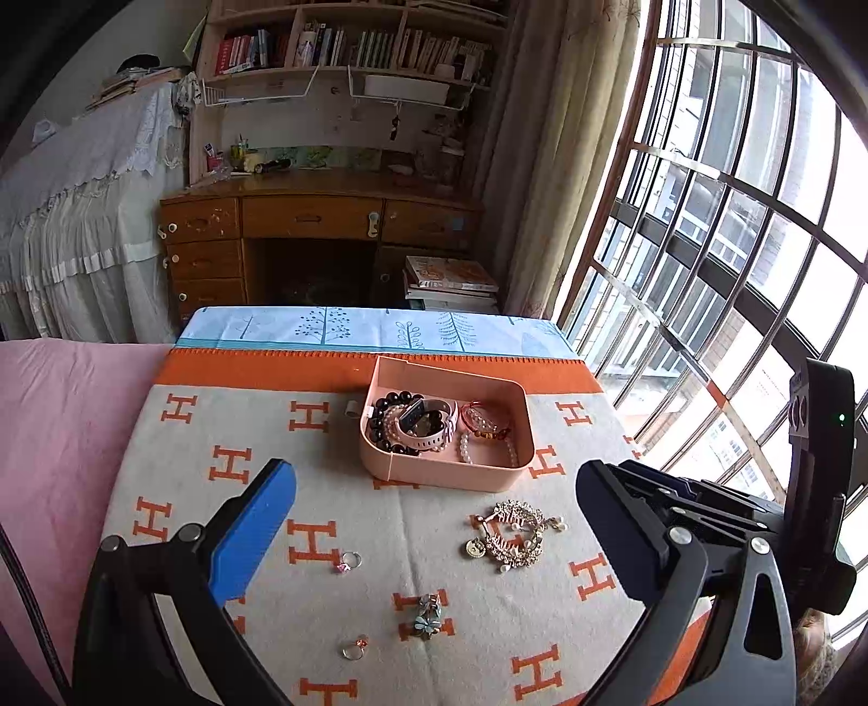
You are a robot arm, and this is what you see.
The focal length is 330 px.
[request] Am I right that the pink tray at column 491, row 476 is wider than 10 inches? (Y/N)
[reply] N
[request] Estimate depth: the blanket at column 312, row 493.
[reply] about 11.3 inches
[request] From the camera, how far is the flower brooch at column 427, row 617?
[reply] about 8.3 inches
[request] Which is closer: the pink tray at column 491, row 476, the wooden desk at column 315, row 216?
[reply] the pink tray
[request] i need the depth for the gold pearl brooch at column 513, row 535
[reply] about 11.3 inches
